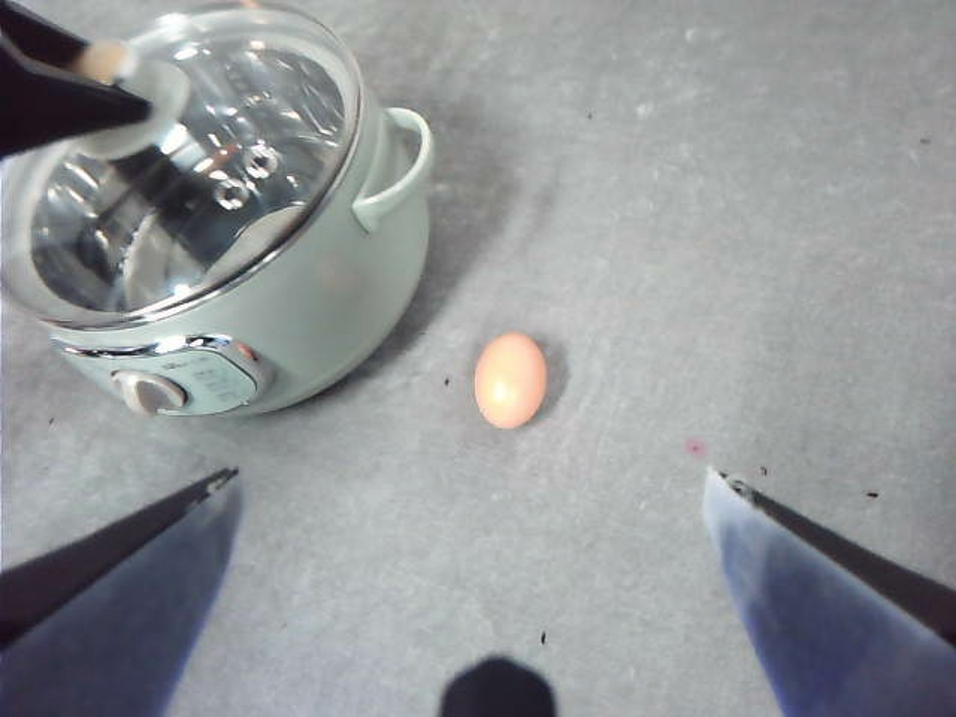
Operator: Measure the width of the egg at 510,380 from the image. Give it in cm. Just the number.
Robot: 4.4
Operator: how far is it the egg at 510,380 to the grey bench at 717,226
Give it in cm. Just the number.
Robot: 17.6
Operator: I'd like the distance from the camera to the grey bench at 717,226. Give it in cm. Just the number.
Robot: 43.8
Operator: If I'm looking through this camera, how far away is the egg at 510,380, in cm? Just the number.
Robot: 38.4
